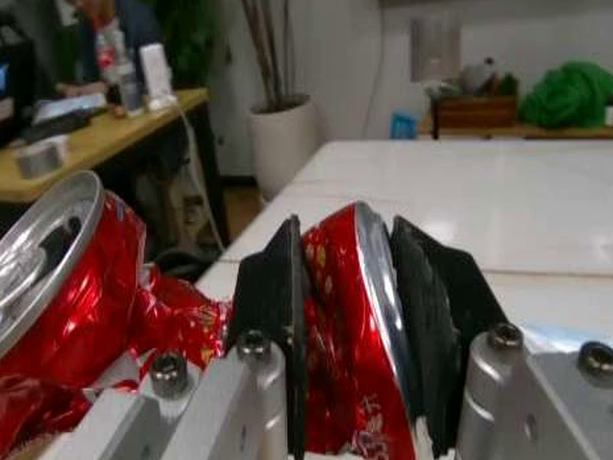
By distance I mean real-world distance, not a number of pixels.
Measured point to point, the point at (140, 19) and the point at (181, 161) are 0.5m apart.
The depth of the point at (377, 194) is 0.6m.
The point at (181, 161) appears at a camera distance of 2.2m.
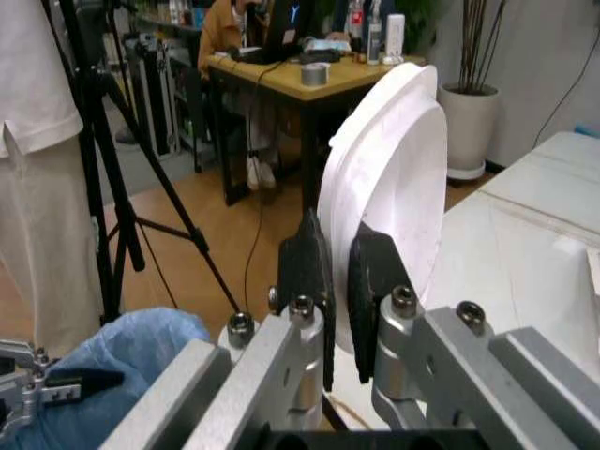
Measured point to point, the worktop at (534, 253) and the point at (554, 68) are 2.2m apart.
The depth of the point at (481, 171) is 2.2m.
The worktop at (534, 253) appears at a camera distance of 0.4m.
